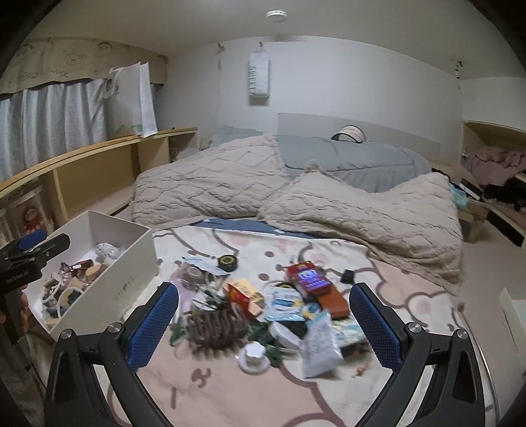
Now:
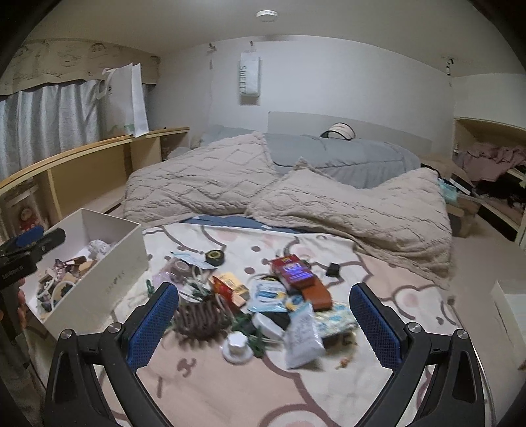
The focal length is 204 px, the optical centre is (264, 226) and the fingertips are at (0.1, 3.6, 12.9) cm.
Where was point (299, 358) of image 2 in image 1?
[316, 367]
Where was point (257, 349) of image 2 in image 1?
[274, 359]
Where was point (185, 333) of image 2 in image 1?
[200, 343]
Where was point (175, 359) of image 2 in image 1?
[189, 369]
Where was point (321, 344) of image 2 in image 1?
[339, 353]
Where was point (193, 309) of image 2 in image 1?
[207, 317]
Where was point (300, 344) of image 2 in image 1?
[318, 354]
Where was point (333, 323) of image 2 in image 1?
[351, 332]
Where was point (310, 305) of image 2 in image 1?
[328, 314]
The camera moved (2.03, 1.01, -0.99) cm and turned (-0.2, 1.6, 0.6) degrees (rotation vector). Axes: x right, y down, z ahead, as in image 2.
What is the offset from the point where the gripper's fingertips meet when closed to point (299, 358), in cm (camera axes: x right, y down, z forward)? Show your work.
In image 1: (316, 367)
Lens distortion: too large to triangulate
Depth by eye ~ 24.5 cm
Right of the camera ~ 4.9 cm
Down from the camera ~ 18.9 cm
Offset = (right, down, depth) - fingertips = (4.9, 18.9, 24.5) - (0.1, 3.6, 12.9) = (4.8, 15.3, 11.6) cm
Is that point where the fingertips would close? no
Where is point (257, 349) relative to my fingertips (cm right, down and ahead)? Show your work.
In image 1: (274, 359)
Lens distortion: too large to triangulate
Depth by eye ~ 26.6 cm
Right of the camera ~ -1.1 cm
Down from the camera ~ 18.5 cm
Offset = (right, down, depth) - fingertips = (-1.1, 18.5, 26.6) - (0.1, 3.6, 12.9) = (-1.2, 14.9, 13.7) cm
Is that point where the fingertips would close? no
